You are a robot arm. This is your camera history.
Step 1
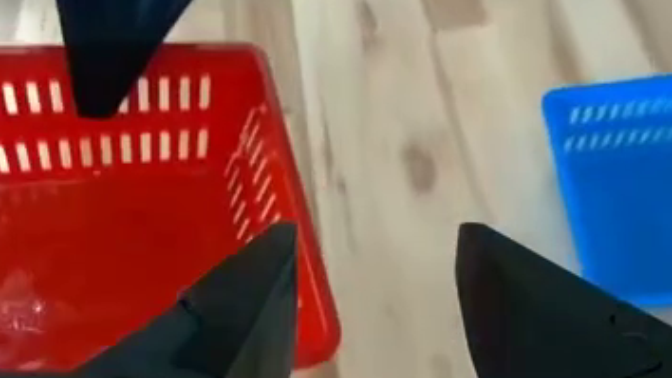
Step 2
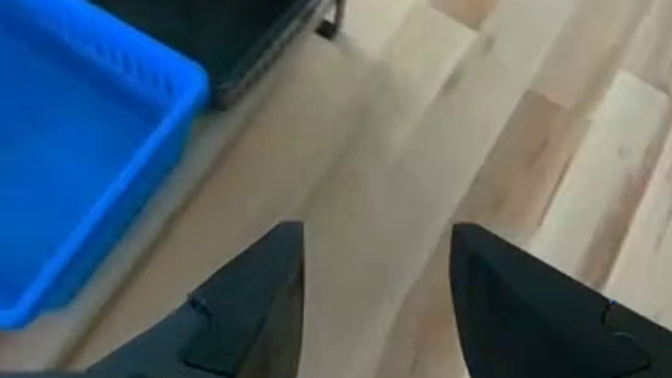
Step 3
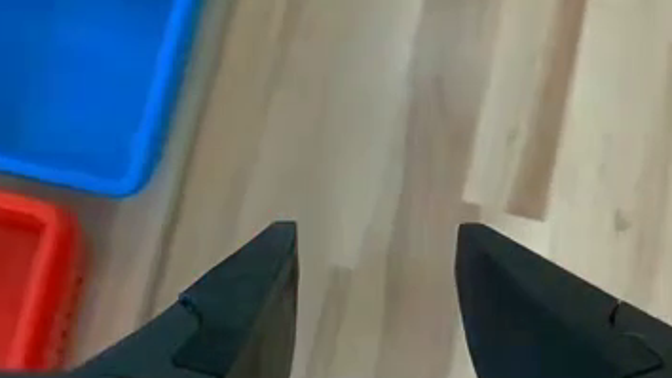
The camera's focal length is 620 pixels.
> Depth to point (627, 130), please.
32.9 centimetres
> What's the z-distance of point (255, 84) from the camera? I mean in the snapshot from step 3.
32.9 centimetres
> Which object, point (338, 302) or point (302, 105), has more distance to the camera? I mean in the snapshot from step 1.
Point (302, 105)
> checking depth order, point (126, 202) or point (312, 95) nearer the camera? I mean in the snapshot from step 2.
Point (126, 202)
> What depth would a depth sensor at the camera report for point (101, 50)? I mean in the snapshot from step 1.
19.4 centimetres
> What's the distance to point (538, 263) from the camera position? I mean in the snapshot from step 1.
8.9 centimetres
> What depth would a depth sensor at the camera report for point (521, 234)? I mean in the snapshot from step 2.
34.4 centimetres
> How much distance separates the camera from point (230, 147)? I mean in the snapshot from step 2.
34.7 centimetres
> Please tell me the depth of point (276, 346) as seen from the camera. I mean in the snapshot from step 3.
8.3 centimetres
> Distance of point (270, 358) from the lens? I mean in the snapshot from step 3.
7.8 centimetres
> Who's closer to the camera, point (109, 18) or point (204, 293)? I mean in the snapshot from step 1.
Point (204, 293)
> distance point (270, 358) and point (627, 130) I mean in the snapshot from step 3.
30.5 centimetres
